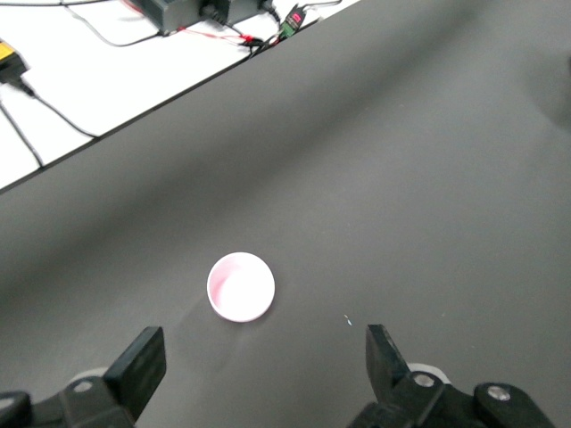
- Which is farther from the spot the photo was taken from, the spot at pixel (402, 196) or the spot at pixel (272, 293)?
- The spot at pixel (402, 196)
- Find the cup and give the pixel.
- (241, 287)
